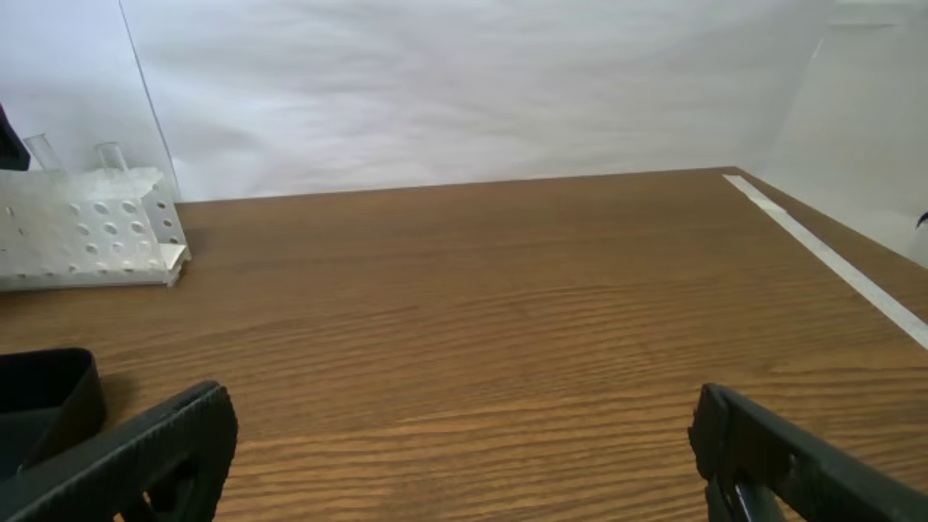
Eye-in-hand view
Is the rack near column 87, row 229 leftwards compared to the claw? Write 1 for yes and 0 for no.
1

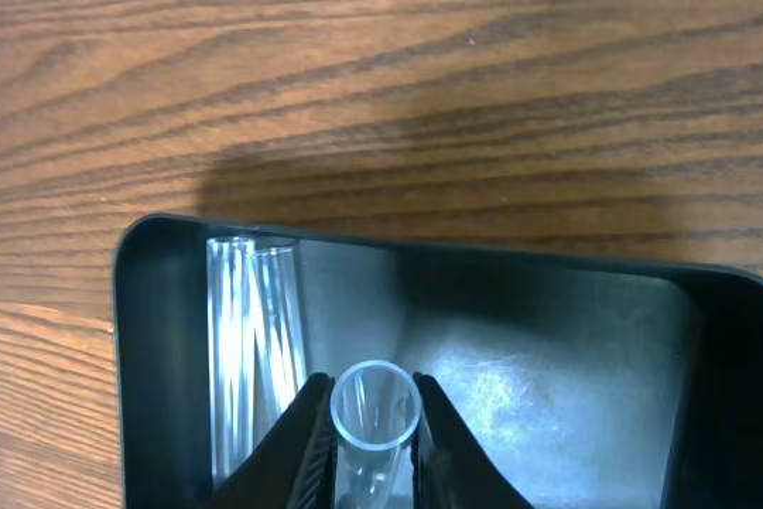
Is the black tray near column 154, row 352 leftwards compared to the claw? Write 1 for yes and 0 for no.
1

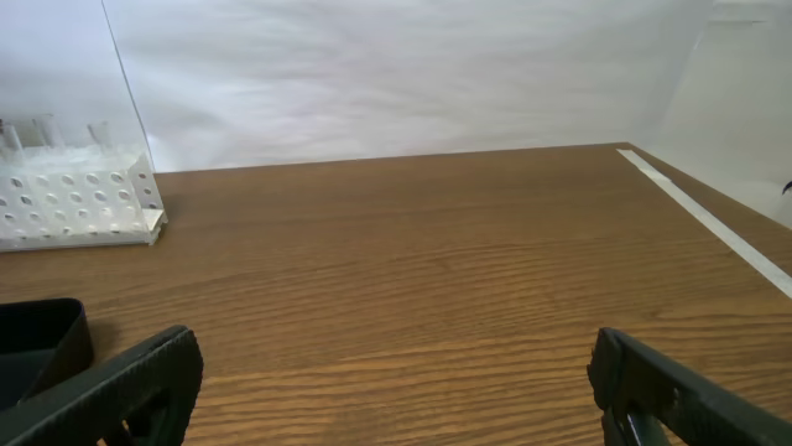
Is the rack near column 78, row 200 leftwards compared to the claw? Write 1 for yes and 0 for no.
1

